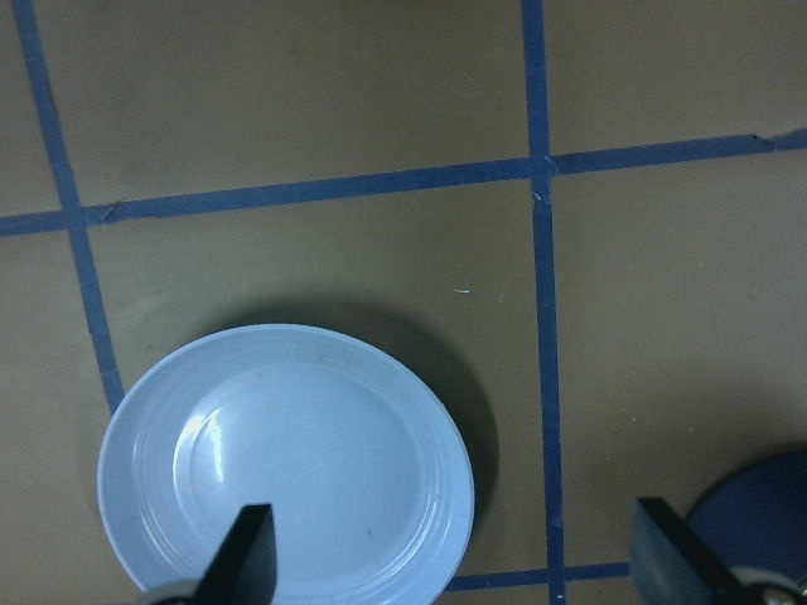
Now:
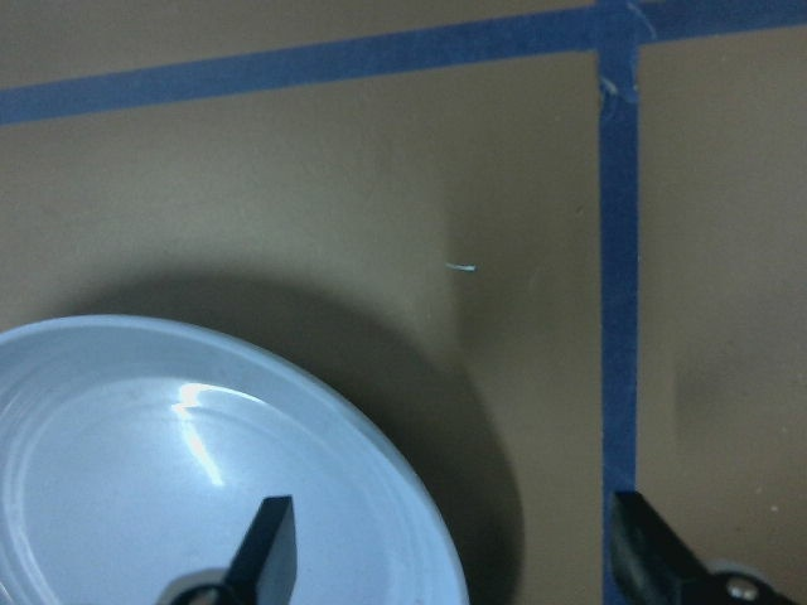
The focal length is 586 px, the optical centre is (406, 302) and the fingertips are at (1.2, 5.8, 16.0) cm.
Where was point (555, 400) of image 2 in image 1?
[514, 363]
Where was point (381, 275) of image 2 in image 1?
[417, 296]
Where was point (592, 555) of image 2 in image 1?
[537, 455]
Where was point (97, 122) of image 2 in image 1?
[253, 213]
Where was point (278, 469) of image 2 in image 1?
[353, 411]
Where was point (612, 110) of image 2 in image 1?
[538, 208]
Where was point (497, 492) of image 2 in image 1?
[483, 420]
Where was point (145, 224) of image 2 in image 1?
[279, 272]
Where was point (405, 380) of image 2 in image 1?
[431, 355]
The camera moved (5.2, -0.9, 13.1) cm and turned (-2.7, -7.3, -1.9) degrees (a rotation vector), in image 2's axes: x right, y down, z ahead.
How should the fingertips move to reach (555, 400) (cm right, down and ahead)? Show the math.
Same point in image 1: (514, 363)
Lens distortion: small
With the camera's turn undone = (514, 363) rotated by (2.7, 7.3, 1.9) degrees = (591, 342)
Shift in y = 342 - 400 = -58 px
Pixels from centre = 342 - 302 = 40 px
Depth = (focal length × move down - pixels from centre × move ahead) / shift = (586 × (-0.9) - 40 × 13.1) / (-58) = (-527.4 - 524) / (-58) = -1051.4 / (-58) = 18.1 cm
Right of the camera = (x - centre x) × depth / focal length = (555 - 406) × 18.1 / 586 = 4.6 cm
Down from the camera = (y - centre y) × depth / focal length = (400 - 302) × 18.1 / 586 = 3.0 cm
From the fingertips = (right, down, depth) - fingertips = (4.6, 3.0, 18.1) - (1.2, 5.8, 16.0) = (3.4, -2.8, 2.1) cm
Would closing now pinch that exact spot? no
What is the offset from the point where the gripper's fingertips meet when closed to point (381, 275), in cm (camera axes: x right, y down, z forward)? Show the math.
Same point in image 1: (417, 296)
Lens distortion: small
With the camera's turn undone = (417, 296) rotated by (2.7, 7.3, 1.9) degrees = (493, 270)
Shift in x = 493 - 381 = 112 px
Pixels from centre = 493 - 406 = 87 px
Depth = (focal length × move right - pixels from centre × move ahead) / shift = (586 × 5.2 - 87 × 13.1) / 112 = (3047.2 - 1139.7) / 112 = 1907.5 / 112 = 17.0 cm
Right of the camera = (x - centre x) × depth / focal length = (381 - 406) × 17.0 / 586 = -0.7 cm
Down from the camera = (y - centre y) × depth / focal length = (275 - 302) × 17.0 / 586 = -0.8 cm
From the fingertips = (right, down, depth) - fingertips = (-0.7, -0.8, 17.0) - (1.2, 5.8, 16.0) = (-1.9, -6.6, 1.0) cm
Would closing now pinch that exact spot? no
